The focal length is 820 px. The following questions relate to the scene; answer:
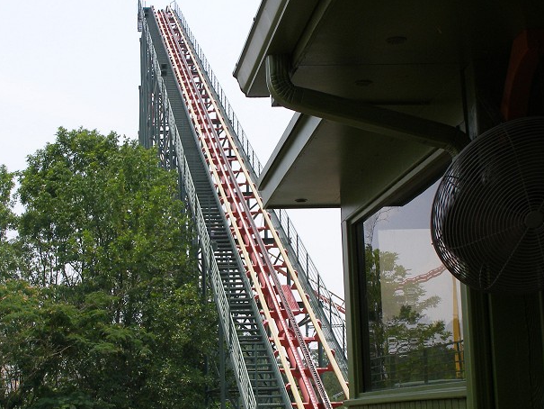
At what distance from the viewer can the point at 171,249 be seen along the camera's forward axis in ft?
77.1

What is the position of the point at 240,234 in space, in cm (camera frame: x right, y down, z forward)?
(-83, 80, 2169)

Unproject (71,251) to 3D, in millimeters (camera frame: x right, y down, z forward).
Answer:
(-5774, 1358, 23512)

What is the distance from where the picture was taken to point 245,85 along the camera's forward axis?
4821 millimetres

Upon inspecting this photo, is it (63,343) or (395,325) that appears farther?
(63,343)

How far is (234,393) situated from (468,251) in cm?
1893

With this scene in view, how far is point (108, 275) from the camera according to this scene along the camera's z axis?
73.1 ft

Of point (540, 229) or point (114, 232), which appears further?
point (114, 232)

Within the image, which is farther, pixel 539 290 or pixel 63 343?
pixel 63 343

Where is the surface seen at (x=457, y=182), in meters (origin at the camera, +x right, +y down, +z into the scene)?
(0.78, -0.09, 3.52)

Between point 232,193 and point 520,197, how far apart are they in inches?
811

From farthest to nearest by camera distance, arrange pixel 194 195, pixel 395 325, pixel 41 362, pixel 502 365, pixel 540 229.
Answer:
pixel 194 195 → pixel 41 362 → pixel 395 325 → pixel 502 365 → pixel 540 229

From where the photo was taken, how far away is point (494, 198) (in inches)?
134

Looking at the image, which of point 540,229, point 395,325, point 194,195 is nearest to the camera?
point 540,229

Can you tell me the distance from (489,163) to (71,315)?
1758 cm

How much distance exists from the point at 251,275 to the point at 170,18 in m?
23.5

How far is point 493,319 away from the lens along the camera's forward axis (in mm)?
3994

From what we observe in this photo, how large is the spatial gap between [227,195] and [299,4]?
795 inches

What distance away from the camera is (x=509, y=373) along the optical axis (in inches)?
155

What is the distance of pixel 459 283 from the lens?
4.41 meters

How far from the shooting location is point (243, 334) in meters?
18.9

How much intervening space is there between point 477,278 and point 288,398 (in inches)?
487

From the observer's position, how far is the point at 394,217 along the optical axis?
5630 millimetres
